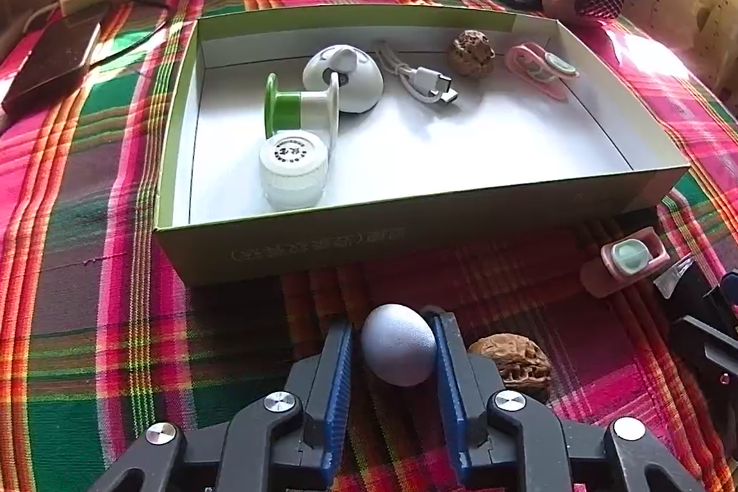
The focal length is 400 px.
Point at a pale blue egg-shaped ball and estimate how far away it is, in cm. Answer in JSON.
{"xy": [400, 346], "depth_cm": 10.5}
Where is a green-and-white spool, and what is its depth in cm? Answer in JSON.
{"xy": [302, 107], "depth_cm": 15.5}
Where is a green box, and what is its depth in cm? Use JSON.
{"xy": [392, 232], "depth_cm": 13.2}
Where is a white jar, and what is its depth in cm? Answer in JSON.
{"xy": [293, 172], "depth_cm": 13.9}
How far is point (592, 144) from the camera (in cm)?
21.0
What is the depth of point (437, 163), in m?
0.18
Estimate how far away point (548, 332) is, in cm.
13.8
